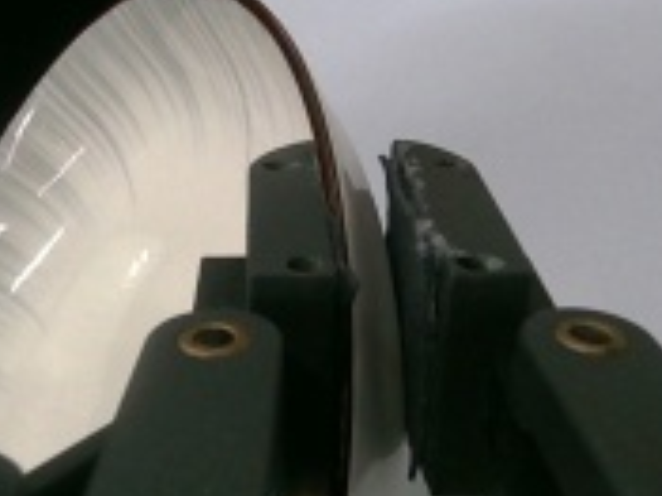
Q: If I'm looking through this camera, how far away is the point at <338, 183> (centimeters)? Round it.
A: 10 cm.
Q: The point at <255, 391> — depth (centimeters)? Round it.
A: 7 cm.
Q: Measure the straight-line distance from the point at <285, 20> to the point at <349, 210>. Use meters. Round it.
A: 0.30 m.
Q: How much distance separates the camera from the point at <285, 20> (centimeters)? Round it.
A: 38 cm.
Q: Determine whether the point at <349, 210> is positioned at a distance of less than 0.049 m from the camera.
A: No.
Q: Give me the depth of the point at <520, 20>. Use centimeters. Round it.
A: 27 cm.
